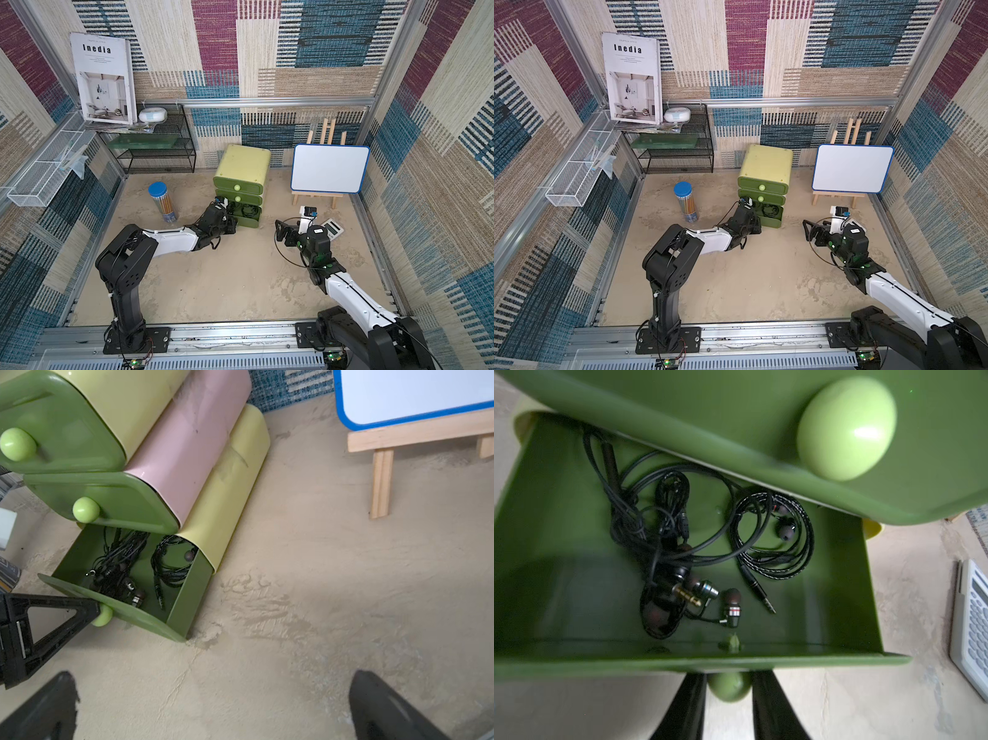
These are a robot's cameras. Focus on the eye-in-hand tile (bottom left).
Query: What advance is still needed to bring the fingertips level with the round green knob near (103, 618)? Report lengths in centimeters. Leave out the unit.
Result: 16.6
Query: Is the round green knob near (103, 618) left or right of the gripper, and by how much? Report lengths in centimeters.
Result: left 11.8
